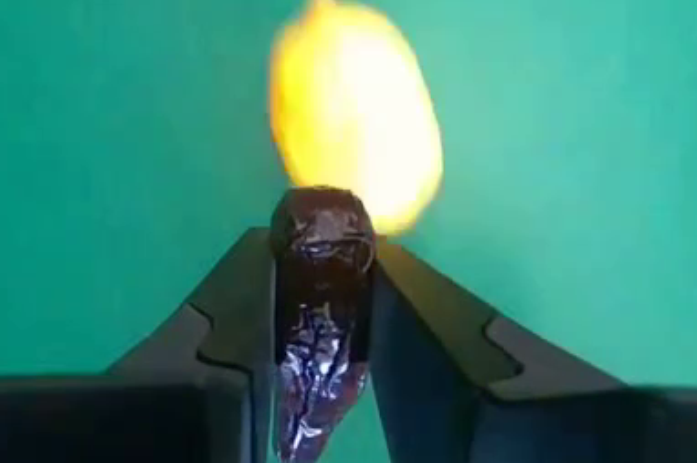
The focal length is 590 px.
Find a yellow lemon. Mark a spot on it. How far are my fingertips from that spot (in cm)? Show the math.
Where the fingertips would meet: at (330, 254), depth: about 10.9 cm
Yellow lemon: at (353, 115), depth: about 16.6 cm
Forward = object depth - fingertip depth = 16.6 - 10.9 = 5.7 cm
Right of the fingertips: about 1.2 cm
Down from the fingertips: about -2.9 cm
Total distance = sqrt(forward^2 + right^2 + down^2) = sqrt(5.7^2 + 1.2^2 + (-2.9)^2) = 6.5 cm
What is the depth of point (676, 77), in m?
0.19
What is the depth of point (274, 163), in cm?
20.9
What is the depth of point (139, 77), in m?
0.22
